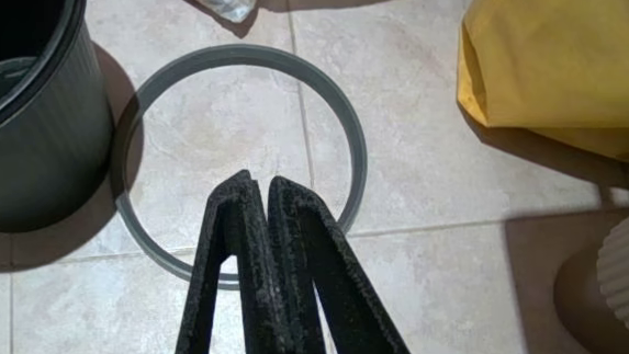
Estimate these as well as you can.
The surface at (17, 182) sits fifty-four centimetres from the camera.
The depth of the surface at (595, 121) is sixty-four centimetres.
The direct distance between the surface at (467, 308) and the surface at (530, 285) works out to seven centimetres.
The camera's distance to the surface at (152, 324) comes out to sixty-five centimetres.
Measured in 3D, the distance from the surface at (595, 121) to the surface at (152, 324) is forty-three centimetres.
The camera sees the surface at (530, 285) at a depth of seventy centimetres.
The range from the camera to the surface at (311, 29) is seventy-seven centimetres.
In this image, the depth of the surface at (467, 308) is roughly sixty-nine centimetres.
